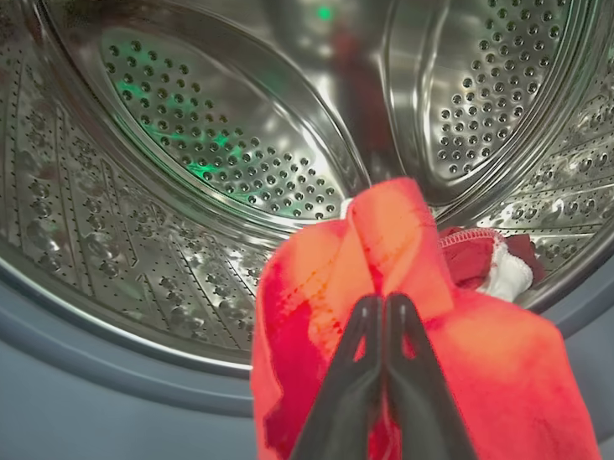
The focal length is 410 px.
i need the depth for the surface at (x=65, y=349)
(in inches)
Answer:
7.9 in
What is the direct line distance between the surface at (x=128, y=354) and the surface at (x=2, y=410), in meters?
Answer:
0.055 m
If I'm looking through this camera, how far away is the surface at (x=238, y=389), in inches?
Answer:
8.1 in
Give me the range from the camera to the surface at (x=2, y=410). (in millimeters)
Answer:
164 mm
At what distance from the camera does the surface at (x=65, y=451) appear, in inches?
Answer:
6.3 in
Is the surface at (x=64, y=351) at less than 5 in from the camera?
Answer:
no
